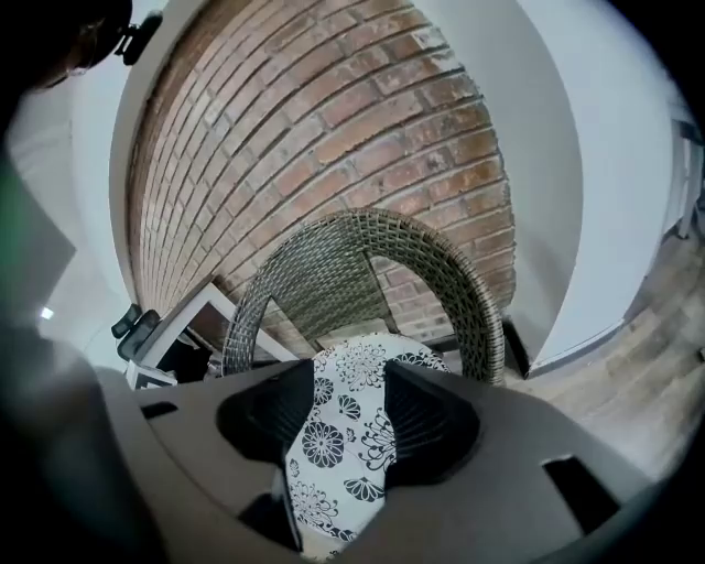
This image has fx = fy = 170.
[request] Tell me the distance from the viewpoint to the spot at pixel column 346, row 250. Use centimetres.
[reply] 34.2 cm from the camera.
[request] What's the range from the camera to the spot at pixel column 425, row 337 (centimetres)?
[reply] It's roughly 60.5 cm from the lens.
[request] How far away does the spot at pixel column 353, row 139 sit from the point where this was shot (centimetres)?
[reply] It's roughly 27.4 cm from the lens.
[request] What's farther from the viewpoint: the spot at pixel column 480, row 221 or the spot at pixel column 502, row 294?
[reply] It's the spot at pixel column 502, row 294.
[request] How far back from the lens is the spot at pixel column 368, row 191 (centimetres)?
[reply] Maybe 33.5 cm.
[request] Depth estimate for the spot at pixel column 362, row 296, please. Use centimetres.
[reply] Approximately 37.9 cm.
